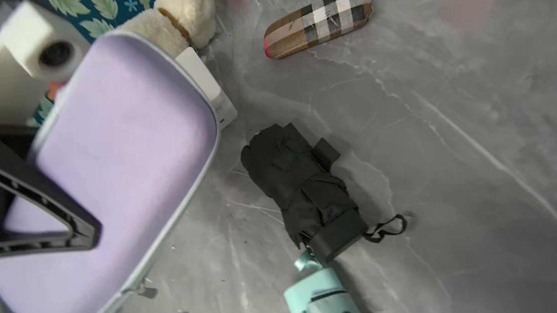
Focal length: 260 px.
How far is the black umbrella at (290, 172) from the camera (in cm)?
28.5
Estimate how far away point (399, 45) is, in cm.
34.6
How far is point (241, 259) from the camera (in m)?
0.31
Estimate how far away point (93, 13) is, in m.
0.53
